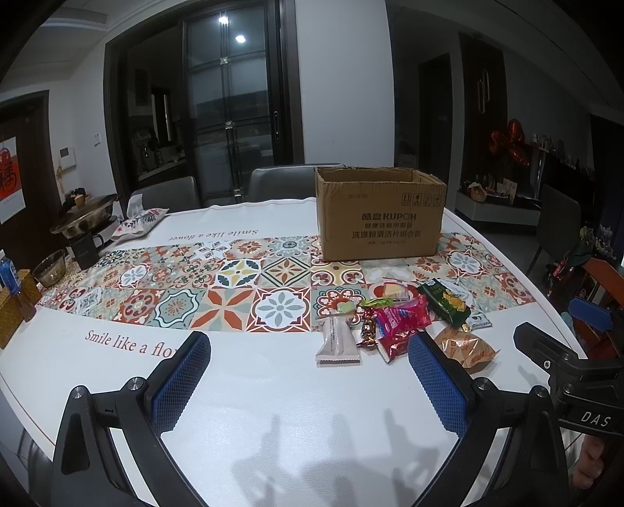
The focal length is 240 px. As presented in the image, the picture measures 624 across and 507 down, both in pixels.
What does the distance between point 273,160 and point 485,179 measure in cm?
231.1

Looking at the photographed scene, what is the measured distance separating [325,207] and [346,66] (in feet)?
4.403

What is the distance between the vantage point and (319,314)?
13.23 inches

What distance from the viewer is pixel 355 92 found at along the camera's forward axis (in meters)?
1.187

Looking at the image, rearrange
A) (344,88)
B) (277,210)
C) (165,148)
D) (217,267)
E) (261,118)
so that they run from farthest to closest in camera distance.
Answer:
(165,148) → (261,118) → (344,88) → (277,210) → (217,267)

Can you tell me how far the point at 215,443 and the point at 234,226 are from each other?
55.0 centimetres

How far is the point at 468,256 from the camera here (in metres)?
0.440

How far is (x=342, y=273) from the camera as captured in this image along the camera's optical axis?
420 millimetres

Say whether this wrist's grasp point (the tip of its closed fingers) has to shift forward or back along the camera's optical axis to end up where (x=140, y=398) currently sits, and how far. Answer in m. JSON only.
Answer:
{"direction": "back", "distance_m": 0.076}

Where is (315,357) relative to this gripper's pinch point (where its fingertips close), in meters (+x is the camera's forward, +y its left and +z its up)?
(0.131, -0.007, -0.071)

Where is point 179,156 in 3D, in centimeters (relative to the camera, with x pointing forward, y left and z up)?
(297.6, 195.0, 164.0)

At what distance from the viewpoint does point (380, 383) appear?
0.771ft

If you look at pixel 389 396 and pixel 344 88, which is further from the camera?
pixel 344 88

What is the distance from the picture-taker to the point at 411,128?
120.23 inches

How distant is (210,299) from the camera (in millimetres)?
372

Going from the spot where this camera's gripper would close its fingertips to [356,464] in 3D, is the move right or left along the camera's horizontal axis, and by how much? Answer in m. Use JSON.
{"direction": "right", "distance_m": 0.044}

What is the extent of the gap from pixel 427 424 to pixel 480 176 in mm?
2863

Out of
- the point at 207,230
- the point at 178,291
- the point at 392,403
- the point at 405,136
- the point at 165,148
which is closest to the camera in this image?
the point at 392,403

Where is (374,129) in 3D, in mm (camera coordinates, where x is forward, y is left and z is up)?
(1317, -417, 865)

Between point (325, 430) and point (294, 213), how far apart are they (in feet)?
1.917

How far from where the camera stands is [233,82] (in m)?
1.218

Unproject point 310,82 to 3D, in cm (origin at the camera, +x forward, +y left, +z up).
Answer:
(115.6, -0.7, 111.7)

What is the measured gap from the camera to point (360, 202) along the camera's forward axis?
0.383 metres

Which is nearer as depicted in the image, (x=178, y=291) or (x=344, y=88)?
(x=178, y=291)

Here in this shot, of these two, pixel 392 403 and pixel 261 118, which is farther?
pixel 261 118

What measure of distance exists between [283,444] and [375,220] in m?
0.360

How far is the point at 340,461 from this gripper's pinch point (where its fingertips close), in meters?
0.153
